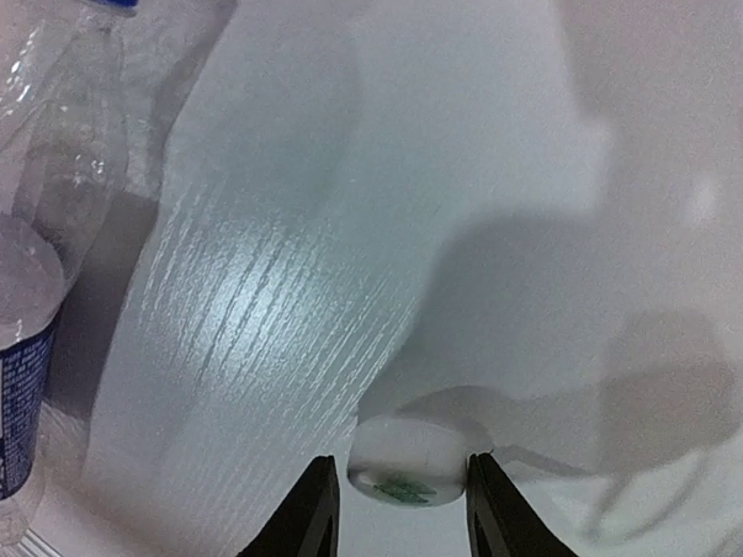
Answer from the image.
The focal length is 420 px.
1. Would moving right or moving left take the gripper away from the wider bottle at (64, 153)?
right
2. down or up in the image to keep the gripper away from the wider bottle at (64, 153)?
down
